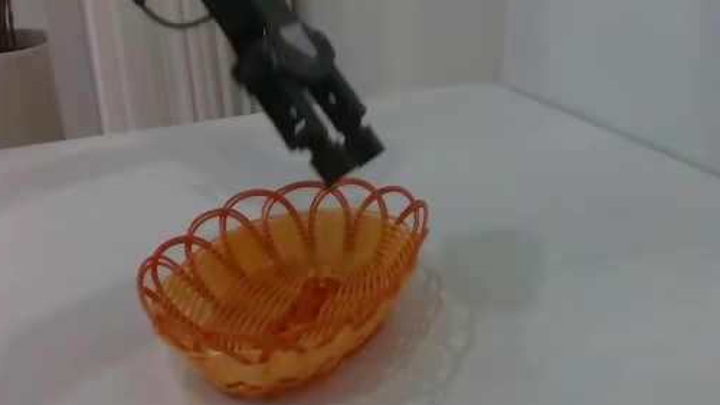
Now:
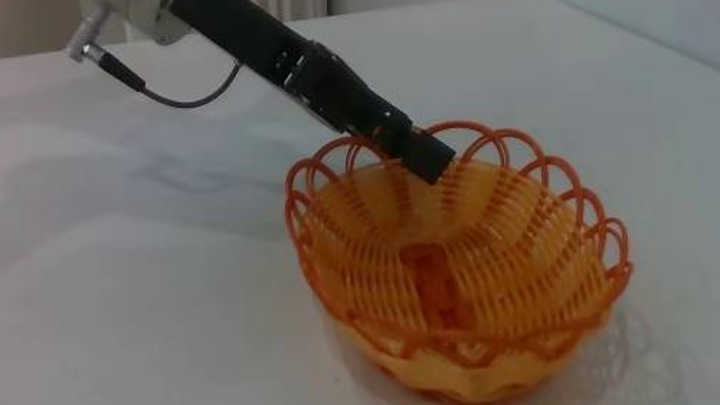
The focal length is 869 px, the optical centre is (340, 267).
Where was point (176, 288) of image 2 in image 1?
[157, 369]
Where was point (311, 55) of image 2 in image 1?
moved
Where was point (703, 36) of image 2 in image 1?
[648, 123]
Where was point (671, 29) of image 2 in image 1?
[619, 116]
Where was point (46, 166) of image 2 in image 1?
[30, 254]
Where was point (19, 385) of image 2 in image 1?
out of view
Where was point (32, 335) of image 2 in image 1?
out of view
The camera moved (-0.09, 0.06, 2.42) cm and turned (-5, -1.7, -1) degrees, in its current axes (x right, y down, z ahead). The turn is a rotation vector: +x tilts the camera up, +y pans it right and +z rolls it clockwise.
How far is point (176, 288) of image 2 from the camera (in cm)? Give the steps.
Same point in image 1: (157, 369)
Lens distortion: small
Without the rotation = (157, 369) rotated by (5, 1.7, 1) degrees = (184, 289)
Parallax in x = 184 - 176 = 8 px, too small to triangulate
Depth by eye ~ 38.4 cm
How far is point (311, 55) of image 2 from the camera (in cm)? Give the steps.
Same point in image 1: it moved, so can't triangulate
Depth by eye ~ 35.4 cm
